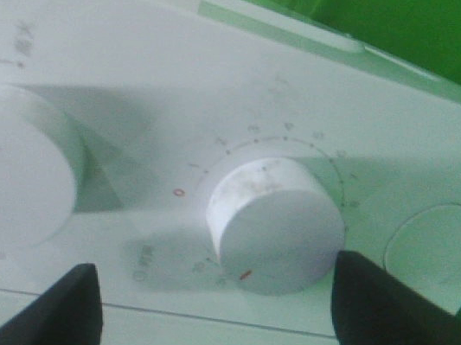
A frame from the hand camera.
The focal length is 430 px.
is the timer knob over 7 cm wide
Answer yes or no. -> no
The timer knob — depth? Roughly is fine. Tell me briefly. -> That's 11 cm.
